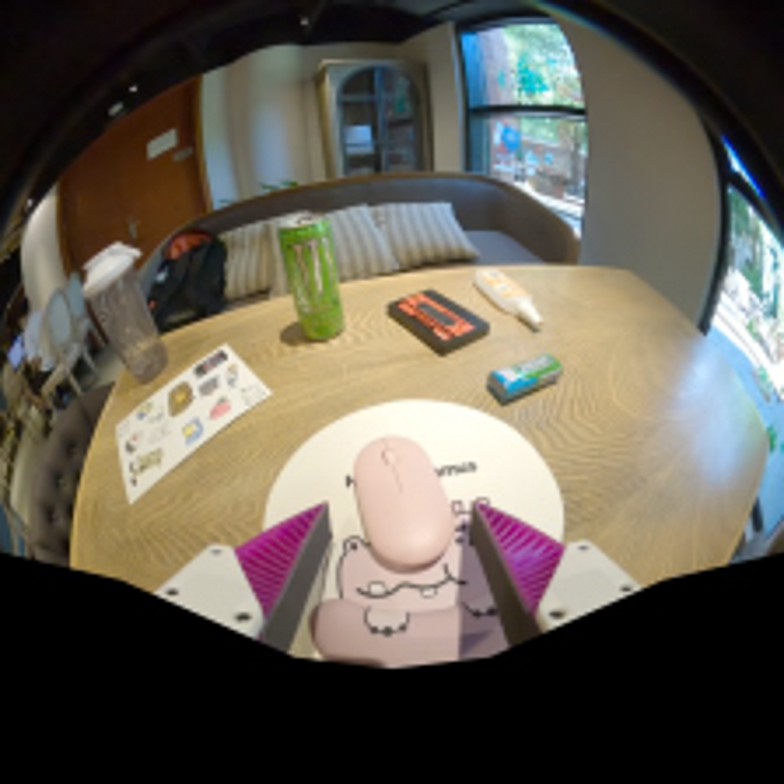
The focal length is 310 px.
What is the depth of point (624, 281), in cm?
51.2
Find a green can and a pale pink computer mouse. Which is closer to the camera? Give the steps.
Green can: at (306, 239), depth ≈ 28.0 cm
Pale pink computer mouse: at (404, 505), depth ≈ 19.1 cm
Comparison: 19.1 < 28.0
Closer to the camera: pale pink computer mouse
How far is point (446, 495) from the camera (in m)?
0.221
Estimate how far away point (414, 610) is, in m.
0.155
